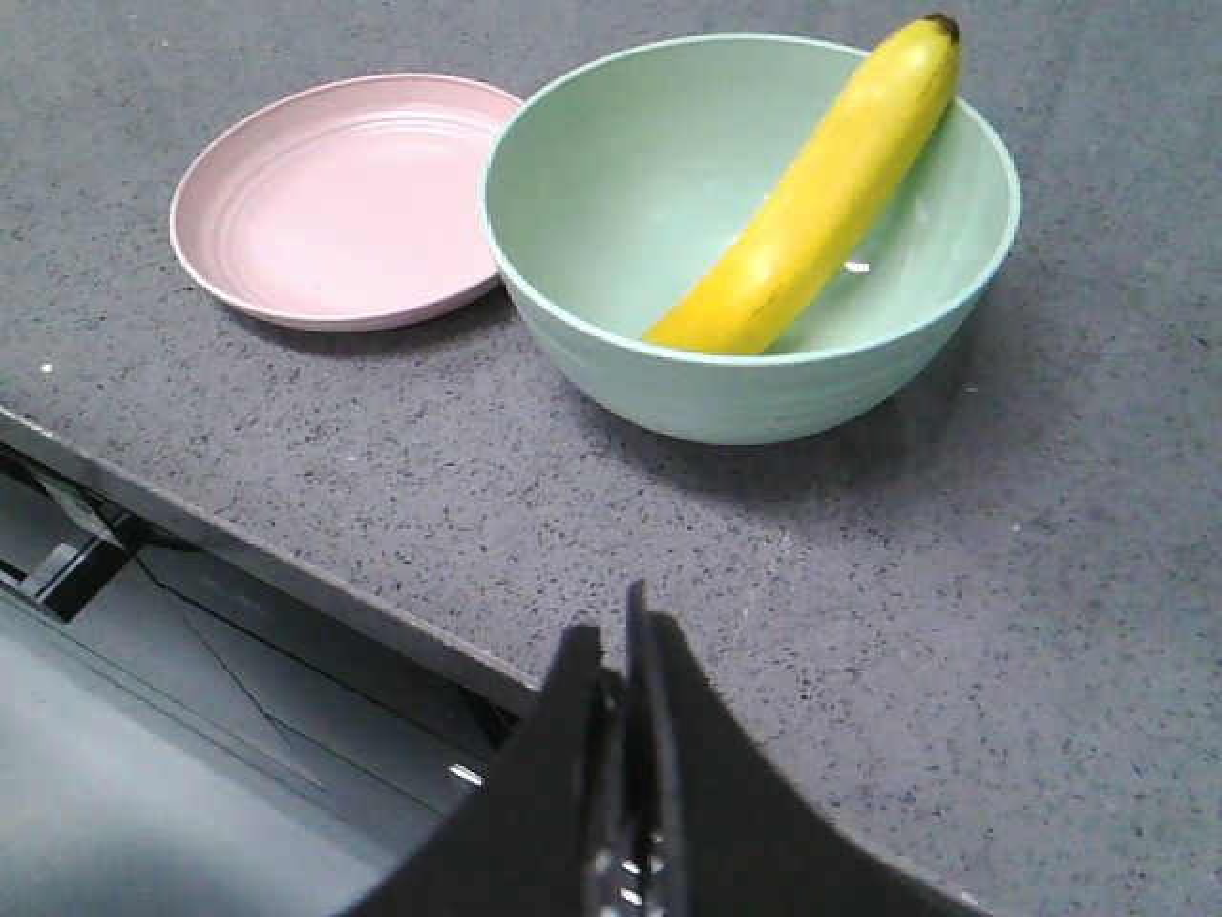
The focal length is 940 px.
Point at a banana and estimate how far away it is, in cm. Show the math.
Location: (871, 134)
Edges: (787, 171), (866, 234)
Size in pixels = √((866 - 787)² + (234 - 171)²) = 101 px
True size ≈ 4.0 cm
Depth = focal length × true size / size in pixels = 940 × 4.0 / 101 = 37.2 cm
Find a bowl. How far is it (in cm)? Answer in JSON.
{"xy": [631, 170], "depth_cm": 42.6}
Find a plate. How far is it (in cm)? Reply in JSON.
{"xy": [329, 214], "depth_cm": 49.4}
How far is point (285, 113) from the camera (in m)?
0.520
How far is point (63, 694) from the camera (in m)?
1.268
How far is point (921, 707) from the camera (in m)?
0.316
